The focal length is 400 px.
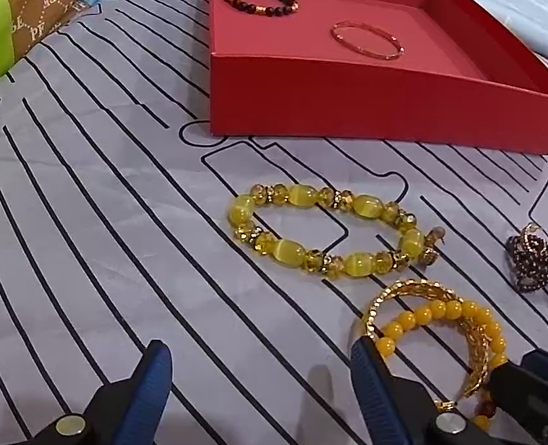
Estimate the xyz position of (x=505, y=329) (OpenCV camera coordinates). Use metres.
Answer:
(0.108, 0.048, 0.161)

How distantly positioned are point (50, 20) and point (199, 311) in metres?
0.288

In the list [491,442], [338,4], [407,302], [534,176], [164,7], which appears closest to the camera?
[491,442]

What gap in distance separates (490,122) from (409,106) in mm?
61

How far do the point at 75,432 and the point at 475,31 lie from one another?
0.397 metres

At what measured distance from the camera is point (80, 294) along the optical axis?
14.6 centimetres

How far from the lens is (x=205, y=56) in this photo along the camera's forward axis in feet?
0.850

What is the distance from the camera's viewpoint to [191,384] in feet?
0.434

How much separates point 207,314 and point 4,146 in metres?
0.151

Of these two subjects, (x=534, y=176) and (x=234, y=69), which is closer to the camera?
(x=234, y=69)

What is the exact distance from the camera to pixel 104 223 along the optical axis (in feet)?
0.547

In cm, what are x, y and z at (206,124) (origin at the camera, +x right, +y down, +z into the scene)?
(-3.7, -5.4, 21.4)

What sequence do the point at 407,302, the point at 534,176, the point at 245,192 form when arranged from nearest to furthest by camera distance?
the point at 407,302, the point at 245,192, the point at 534,176

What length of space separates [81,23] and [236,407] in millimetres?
308

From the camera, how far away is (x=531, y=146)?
236 millimetres

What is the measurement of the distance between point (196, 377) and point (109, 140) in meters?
0.131

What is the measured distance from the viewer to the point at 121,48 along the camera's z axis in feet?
0.835

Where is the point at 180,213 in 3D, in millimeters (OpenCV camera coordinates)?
(-41, -4, 176)

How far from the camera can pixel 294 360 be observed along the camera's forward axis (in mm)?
143

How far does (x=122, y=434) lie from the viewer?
73 millimetres

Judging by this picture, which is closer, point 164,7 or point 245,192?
point 245,192

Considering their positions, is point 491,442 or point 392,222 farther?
point 392,222

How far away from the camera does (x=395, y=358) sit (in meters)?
0.148
